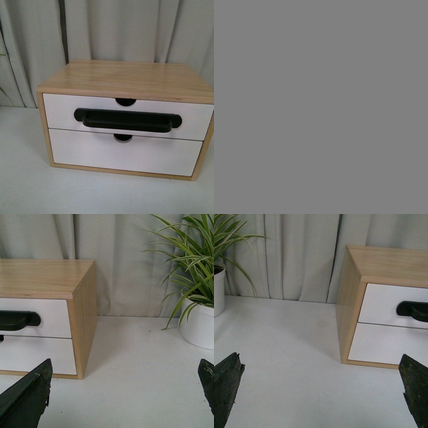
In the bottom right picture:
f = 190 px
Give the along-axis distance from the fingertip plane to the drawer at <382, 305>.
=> The drawer at <382, 305> is 23.5 centimeters ahead.
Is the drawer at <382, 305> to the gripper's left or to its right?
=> Easy: right.
